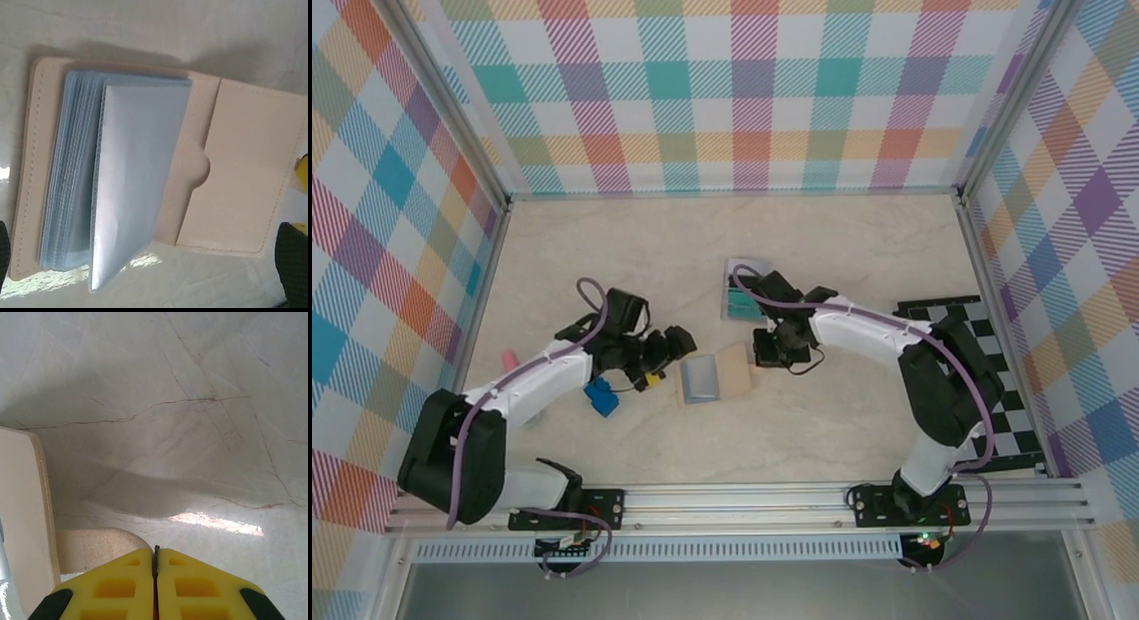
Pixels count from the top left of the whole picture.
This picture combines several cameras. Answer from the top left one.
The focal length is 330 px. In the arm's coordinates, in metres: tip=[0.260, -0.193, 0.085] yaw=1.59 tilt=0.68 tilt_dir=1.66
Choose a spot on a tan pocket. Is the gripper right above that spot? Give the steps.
Tan pocket: pixel (253, 166)
Going straight down, the gripper lands at: (52, 159)
Error right in the image ~ 0.105 m
Error up in the image ~ -0.032 m
Image right, in the arm's axes = (cos(yaw), sin(yaw)) = (cos(1.59), sin(1.59)) = (-0.019, 1.000)
Image up, in the arm's axes = (-sin(yaw), cos(yaw)) = (-1.000, -0.019)
Move = error right * image right + error up * image up = 0.105 * (-0.019, 1.000) + (-0.032) * (-1.000, -0.019) = (0.030, 0.106) m
Goal = tip + move = (0.260, -0.193) + (0.030, 0.106) = (0.290, -0.087) m
Length of the move = sqrt(0.030**2 + 0.106**2) = 0.110 m
Lined up (within 0.02 m)? 0.110 >= 0.02, so no
